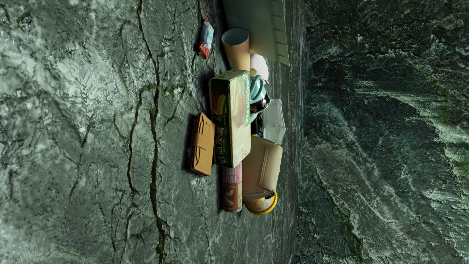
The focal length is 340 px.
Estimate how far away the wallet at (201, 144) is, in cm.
78.4
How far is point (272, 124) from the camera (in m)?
1.28
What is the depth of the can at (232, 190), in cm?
95.9
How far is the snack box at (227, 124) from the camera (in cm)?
88.5
